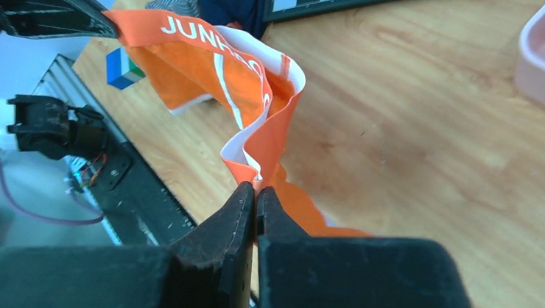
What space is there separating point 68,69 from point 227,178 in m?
0.52

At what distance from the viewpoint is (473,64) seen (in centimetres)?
34.7

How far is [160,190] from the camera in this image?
19.94 inches

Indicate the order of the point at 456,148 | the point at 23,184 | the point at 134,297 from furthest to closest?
the point at 23,184
the point at 456,148
the point at 134,297

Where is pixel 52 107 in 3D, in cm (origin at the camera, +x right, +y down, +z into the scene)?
(-34.1, -7.2, 48.2)

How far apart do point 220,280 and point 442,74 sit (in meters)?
0.38

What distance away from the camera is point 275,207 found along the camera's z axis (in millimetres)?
107

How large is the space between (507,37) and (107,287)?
432mm

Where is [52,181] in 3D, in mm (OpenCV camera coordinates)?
(-448, 57, 636)

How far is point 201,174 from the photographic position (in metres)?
0.48

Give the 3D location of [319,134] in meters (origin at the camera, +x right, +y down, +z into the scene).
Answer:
(0.060, -0.025, 0.409)

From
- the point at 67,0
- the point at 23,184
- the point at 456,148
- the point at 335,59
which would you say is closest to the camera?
the point at 67,0

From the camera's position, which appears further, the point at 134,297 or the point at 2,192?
the point at 2,192

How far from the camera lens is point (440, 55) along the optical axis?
14.33 inches

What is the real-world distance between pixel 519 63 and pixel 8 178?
93.6cm

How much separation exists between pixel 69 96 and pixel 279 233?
752 millimetres

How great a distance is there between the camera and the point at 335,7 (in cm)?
41.6

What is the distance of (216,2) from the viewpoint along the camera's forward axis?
0.47 meters

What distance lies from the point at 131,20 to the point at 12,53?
609mm

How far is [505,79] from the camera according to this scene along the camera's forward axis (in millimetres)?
331

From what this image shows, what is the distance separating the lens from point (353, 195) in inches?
14.77

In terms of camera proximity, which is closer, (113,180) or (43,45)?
(113,180)

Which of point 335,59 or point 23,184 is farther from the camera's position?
point 23,184
